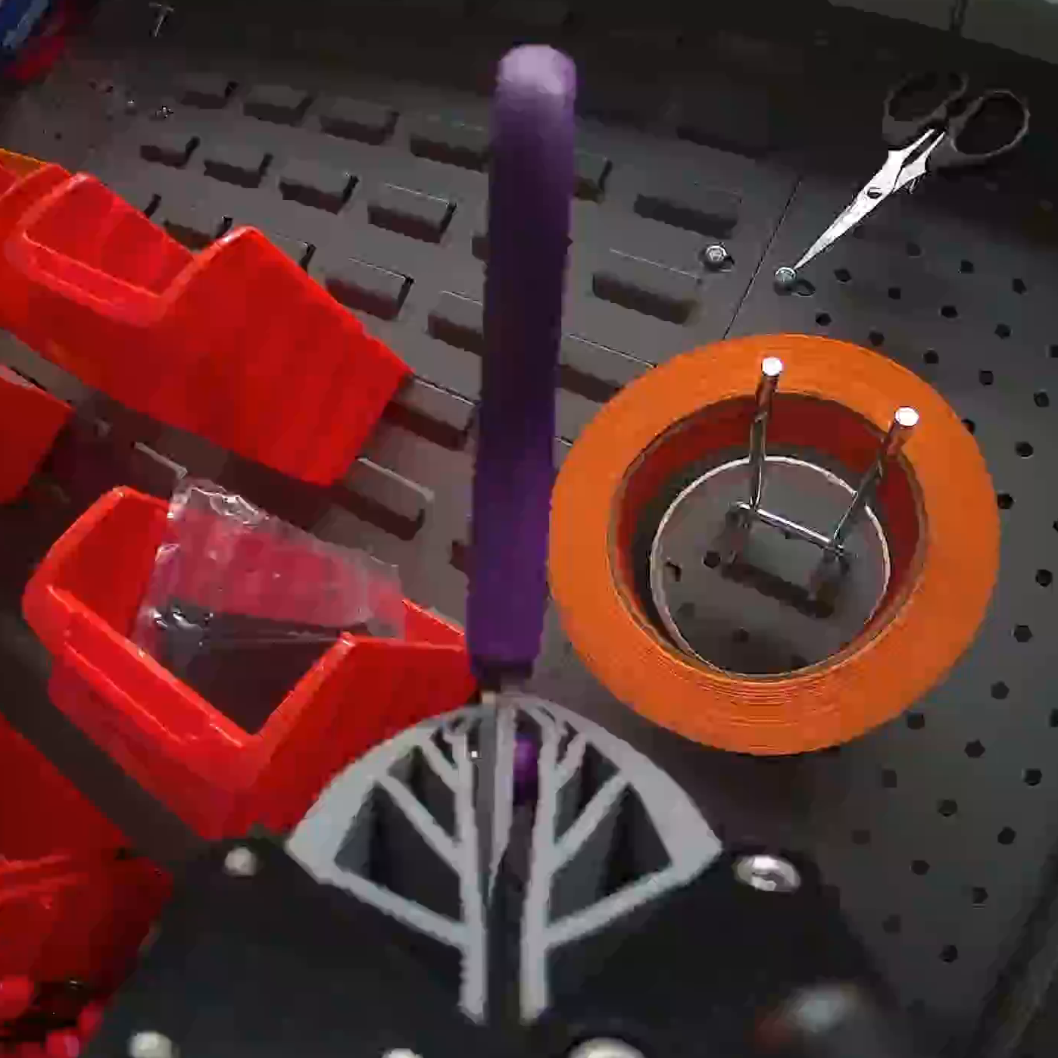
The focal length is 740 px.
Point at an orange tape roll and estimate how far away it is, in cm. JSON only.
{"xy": [684, 413], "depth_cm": 20.6}
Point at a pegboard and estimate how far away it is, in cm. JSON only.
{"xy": [307, 95], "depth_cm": 46.2}
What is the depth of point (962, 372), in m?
0.310
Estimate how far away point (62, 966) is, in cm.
27.1
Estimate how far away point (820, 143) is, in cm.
35.6
